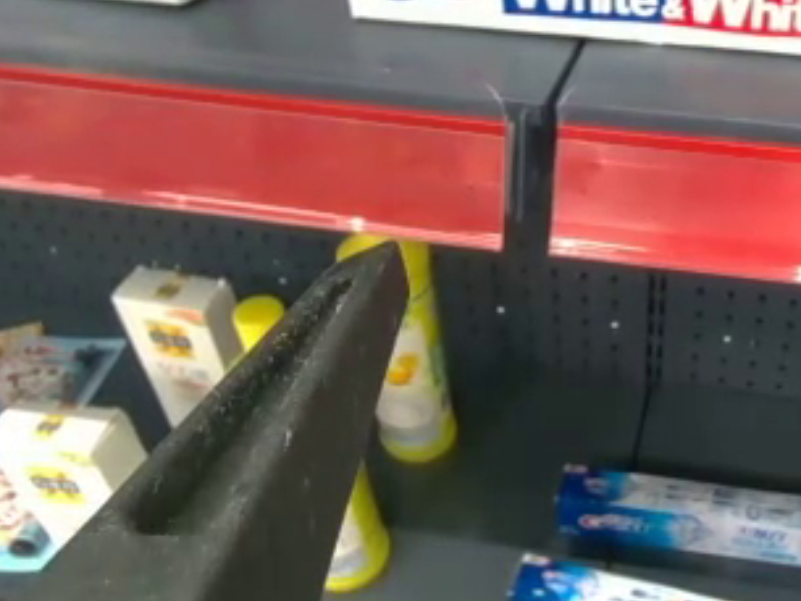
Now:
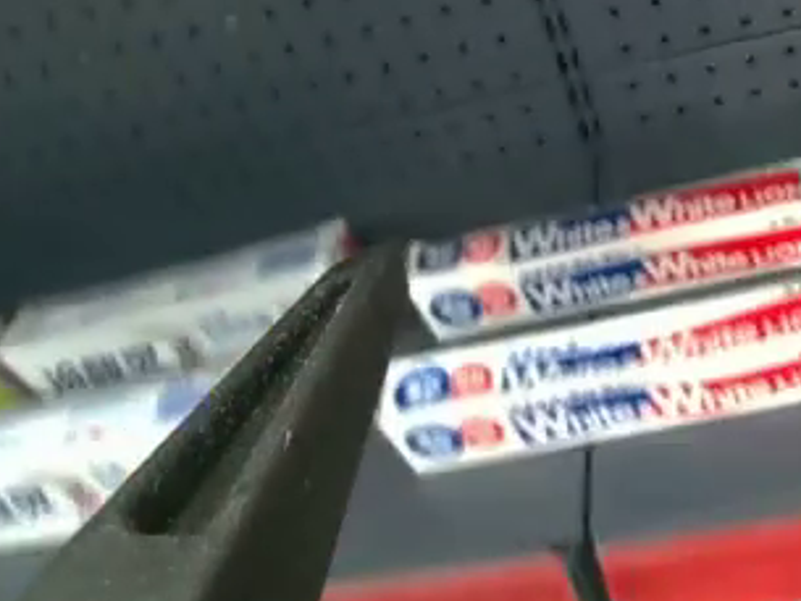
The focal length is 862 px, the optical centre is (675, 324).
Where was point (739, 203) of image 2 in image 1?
out of view
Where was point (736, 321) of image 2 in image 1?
out of view
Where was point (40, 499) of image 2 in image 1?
out of view
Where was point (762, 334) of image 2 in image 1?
out of view
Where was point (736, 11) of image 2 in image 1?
out of view
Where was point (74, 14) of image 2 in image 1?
out of view
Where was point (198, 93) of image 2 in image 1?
out of view
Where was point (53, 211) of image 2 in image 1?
out of view
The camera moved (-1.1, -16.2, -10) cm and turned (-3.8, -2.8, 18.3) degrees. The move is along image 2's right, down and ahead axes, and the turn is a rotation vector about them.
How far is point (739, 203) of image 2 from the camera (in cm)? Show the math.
In image 1: out of view, so can't triangulate
Depth ≈ 42.0 cm
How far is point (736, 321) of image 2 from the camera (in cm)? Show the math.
In image 1: out of view, so can't triangulate
Depth ≈ 36.8 cm
